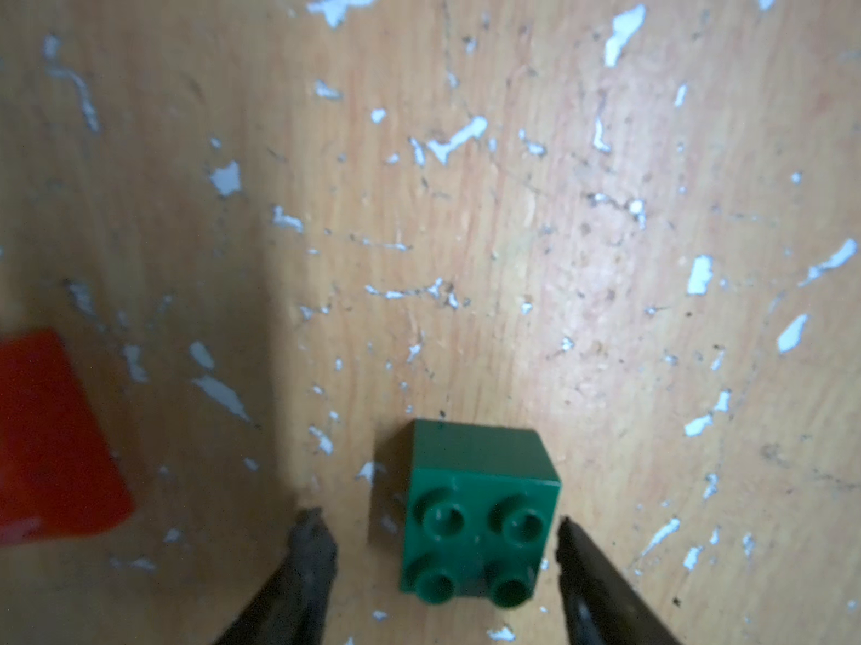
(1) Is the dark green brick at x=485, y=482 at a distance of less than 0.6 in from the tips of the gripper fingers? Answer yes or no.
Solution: No
